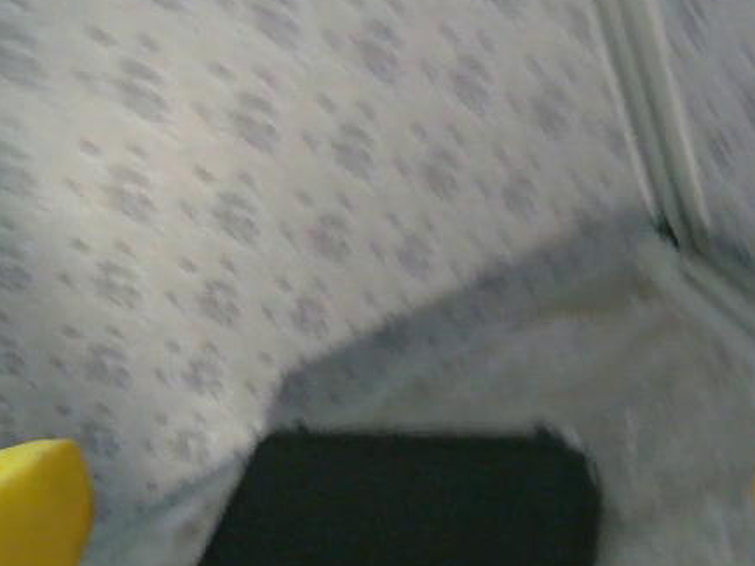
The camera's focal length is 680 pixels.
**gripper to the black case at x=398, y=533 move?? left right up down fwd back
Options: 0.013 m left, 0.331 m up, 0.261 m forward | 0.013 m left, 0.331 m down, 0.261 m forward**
0.013 m left, 0.331 m down, 0.261 m forward

